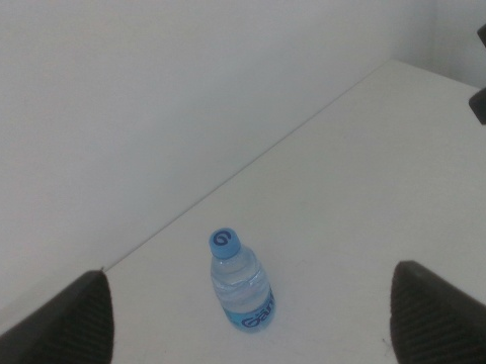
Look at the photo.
[request] If the hand keeps moving straight where it points, how far until the fingertips are level with the bottle seen at column 240, row 279 in centimeters?
[reply] 32.4 centimetres
